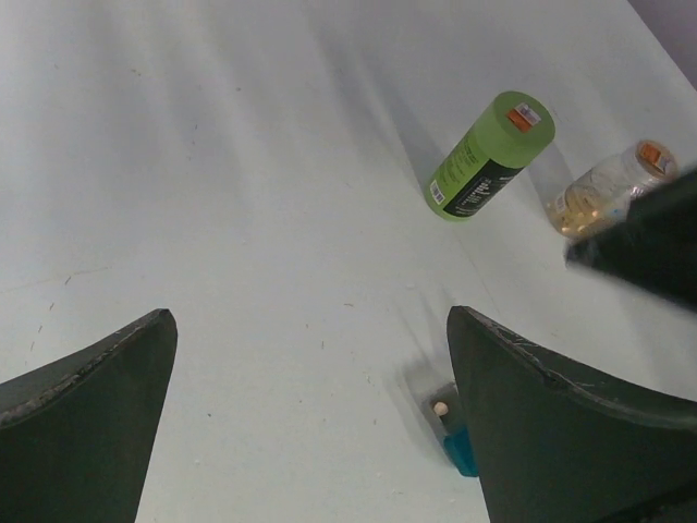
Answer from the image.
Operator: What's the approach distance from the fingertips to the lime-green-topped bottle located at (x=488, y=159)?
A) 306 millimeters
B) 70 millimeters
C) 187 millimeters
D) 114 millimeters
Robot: C) 187 millimeters
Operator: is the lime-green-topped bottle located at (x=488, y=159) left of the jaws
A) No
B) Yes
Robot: A) No
